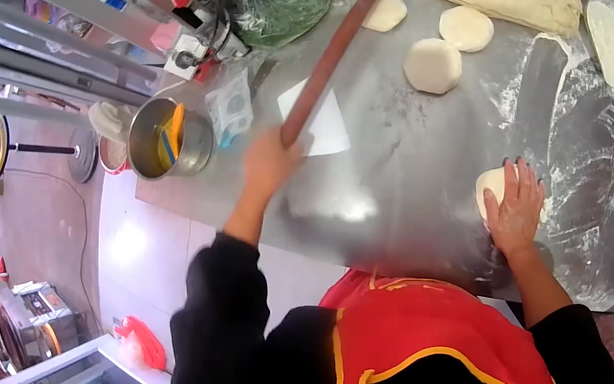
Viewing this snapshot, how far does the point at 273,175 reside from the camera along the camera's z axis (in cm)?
42.4

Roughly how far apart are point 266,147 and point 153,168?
0.269m

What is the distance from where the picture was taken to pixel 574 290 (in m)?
0.421

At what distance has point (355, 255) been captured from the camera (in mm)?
550

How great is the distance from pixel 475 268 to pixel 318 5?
0.556 metres

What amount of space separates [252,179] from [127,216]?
5.276ft

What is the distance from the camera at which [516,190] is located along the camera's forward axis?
17.04 inches

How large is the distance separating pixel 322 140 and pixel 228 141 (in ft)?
0.592

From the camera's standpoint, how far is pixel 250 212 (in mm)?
402

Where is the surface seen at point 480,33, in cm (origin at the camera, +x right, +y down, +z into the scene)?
(29.8, -28.6, 44.2)

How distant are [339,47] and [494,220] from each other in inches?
14.51

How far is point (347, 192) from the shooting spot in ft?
1.765

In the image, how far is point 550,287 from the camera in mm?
331

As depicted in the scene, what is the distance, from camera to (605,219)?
402 millimetres

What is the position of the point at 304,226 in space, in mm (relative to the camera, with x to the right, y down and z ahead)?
(-5, 63, 579)

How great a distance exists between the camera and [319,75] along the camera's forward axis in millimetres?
448

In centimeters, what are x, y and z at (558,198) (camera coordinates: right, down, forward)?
(45.1, 1.3, 43.3)
